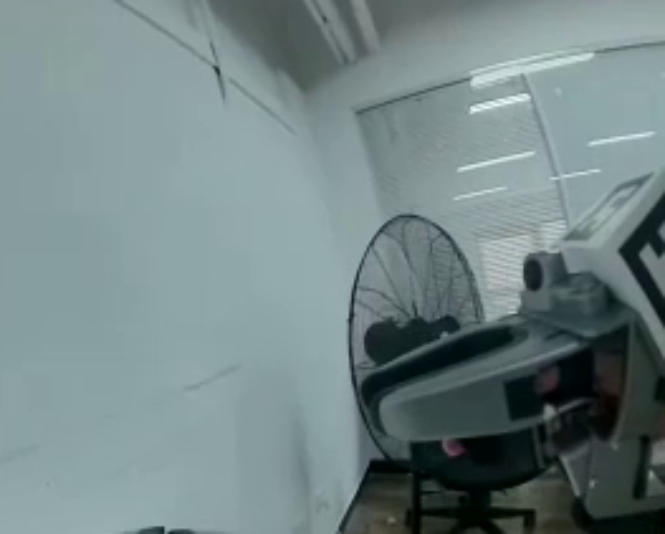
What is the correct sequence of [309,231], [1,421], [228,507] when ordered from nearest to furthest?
[1,421]
[228,507]
[309,231]

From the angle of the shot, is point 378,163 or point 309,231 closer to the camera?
point 309,231

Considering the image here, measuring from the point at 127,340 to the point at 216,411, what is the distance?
34.4cm

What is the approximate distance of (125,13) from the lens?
92.5cm

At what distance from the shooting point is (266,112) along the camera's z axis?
1829 mm

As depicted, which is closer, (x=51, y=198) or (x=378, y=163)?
(x=51, y=198)

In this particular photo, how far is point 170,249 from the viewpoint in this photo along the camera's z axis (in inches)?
33.77

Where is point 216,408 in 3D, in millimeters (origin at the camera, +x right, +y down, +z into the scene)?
(-274, 355, 886)

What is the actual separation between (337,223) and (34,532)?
7.654ft

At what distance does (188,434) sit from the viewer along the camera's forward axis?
76.1cm

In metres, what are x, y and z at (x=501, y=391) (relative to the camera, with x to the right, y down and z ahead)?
(0.080, 0.053, 0.178)

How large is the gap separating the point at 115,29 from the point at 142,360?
2.926 feet

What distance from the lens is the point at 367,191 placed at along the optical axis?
2543 mm

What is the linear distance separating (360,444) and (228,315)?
1532 mm

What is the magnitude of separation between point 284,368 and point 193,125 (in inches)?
34.31

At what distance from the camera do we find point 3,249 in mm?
433

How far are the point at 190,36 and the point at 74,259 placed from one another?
111.3cm

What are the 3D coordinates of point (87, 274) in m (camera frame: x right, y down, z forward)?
(-0.431, 0.001, 0.590)

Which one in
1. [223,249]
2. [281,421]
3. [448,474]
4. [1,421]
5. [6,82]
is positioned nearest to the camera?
[1,421]

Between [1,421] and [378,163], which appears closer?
[1,421]

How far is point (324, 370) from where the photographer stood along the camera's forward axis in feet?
5.840

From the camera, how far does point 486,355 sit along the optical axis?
0.793ft

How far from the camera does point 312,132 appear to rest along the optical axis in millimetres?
2596
